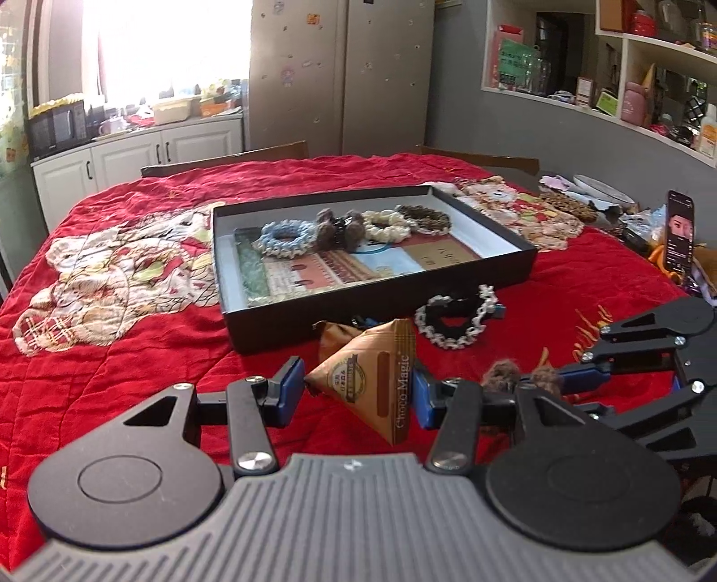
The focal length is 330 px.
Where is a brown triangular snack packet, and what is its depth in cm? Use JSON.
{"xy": [367, 374], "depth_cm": 14.2}
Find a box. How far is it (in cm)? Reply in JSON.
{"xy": [287, 326], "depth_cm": 23.9}
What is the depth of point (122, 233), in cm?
39.8
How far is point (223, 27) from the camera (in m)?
1.553
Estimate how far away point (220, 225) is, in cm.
37.8
